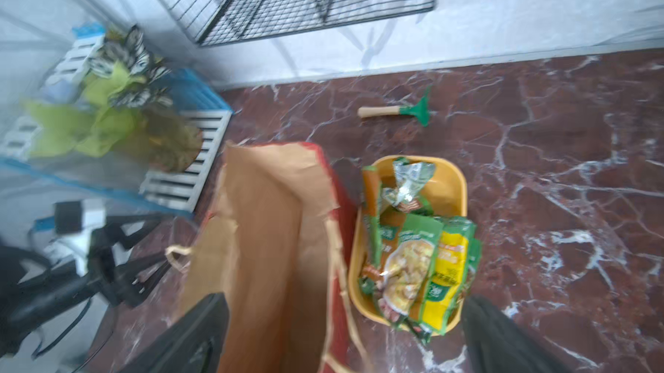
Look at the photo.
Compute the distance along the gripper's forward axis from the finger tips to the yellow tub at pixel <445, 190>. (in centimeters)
32.3 cm.
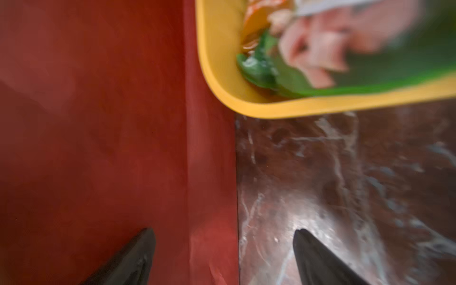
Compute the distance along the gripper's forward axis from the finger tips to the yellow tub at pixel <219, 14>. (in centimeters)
6.6 cm.
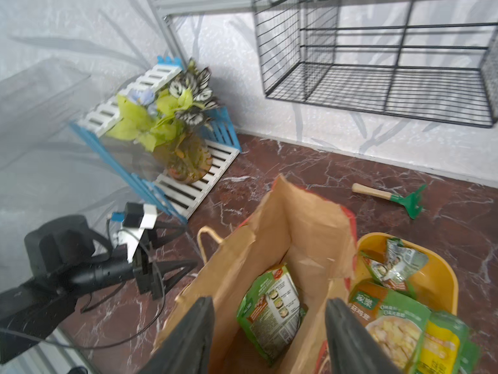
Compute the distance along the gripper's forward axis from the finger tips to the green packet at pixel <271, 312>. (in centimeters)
18.0 cm.
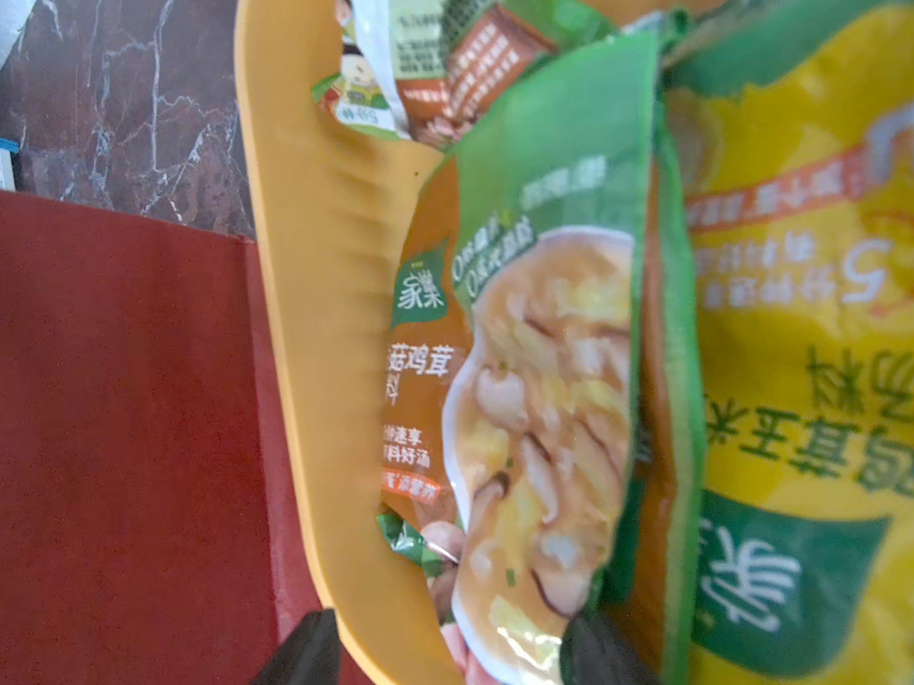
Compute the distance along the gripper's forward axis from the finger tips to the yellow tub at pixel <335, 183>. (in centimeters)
12.7 cm.
